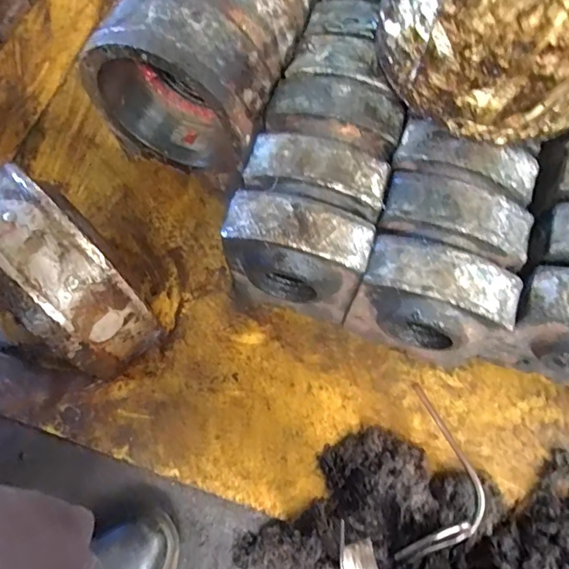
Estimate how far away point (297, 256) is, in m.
0.554
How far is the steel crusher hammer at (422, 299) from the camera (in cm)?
58.2
